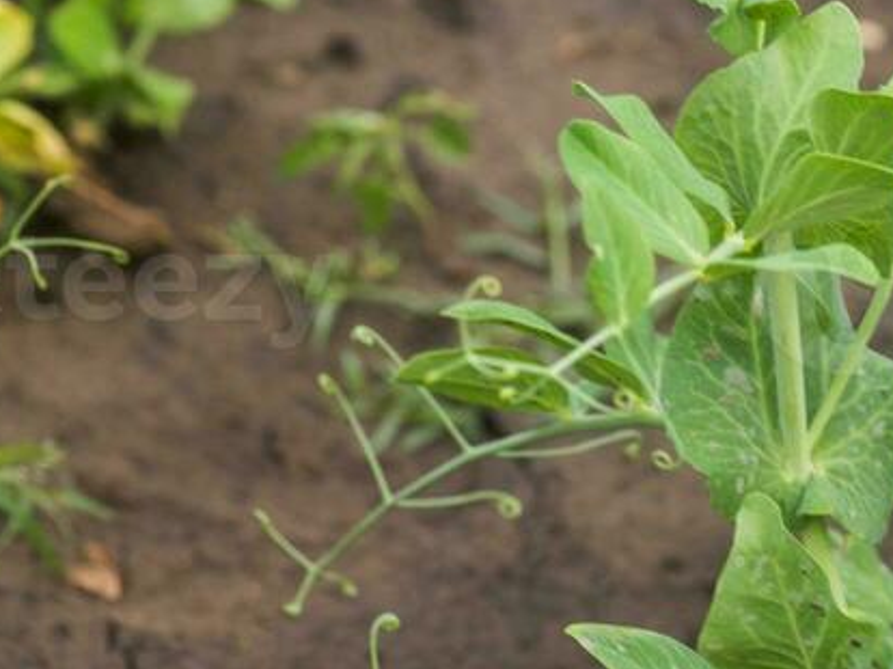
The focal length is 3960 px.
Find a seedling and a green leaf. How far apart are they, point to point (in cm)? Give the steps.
Seedling: at (385, 156), depth ≈ 90.2 cm
Green leaf: at (749, 408), depth ≈ 62.9 cm
Gap across the image ≈ 9.2 cm
Depth gap = 90.2 − 62.9 = 27.3 cm
Straight-line distance = √(gap across the image² + depth gap²) = √(9.2² + 27.3²) = 28.8 cm
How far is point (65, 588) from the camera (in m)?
0.773
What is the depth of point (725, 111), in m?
0.603
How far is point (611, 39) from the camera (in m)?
0.996
